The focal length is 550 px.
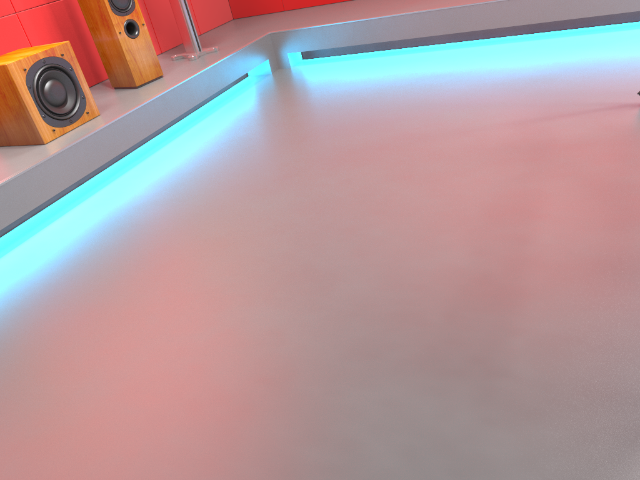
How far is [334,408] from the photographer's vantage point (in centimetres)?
115

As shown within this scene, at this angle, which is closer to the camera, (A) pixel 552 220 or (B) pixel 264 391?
(B) pixel 264 391

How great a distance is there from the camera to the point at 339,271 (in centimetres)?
158

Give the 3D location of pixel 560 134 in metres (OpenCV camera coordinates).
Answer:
(0.89, -0.39, 2.04)

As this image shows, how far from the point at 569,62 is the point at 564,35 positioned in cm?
53

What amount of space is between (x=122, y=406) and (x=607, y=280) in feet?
3.86

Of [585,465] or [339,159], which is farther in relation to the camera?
[339,159]

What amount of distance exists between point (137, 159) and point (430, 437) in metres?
2.25

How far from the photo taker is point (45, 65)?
2.45m

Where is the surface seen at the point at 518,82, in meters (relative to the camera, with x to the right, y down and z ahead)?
(0.94, -0.74, 2.61)

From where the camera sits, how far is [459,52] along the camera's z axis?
10.7 feet

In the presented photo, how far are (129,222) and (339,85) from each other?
1.57 m

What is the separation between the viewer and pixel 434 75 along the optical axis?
2996 mm

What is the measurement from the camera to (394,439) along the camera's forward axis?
105 centimetres

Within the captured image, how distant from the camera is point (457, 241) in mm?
1583

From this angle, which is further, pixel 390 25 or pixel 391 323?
pixel 390 25

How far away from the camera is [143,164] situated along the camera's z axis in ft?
8.98

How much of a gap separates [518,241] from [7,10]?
2.87m

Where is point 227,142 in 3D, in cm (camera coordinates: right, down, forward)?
(-46, -48, 276)

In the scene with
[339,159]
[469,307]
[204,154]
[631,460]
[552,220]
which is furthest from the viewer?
[204,154]

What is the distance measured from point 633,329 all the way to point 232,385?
0.88 metres

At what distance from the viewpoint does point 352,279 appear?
153 cm

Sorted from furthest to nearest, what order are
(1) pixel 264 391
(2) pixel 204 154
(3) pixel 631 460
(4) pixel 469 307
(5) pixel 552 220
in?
1. (2) pixel 204 154
2. (5) pixel 552 220
3. (4) pixel 469 307
4. (1) pixel 264 391
5. (3) pixel 631 460
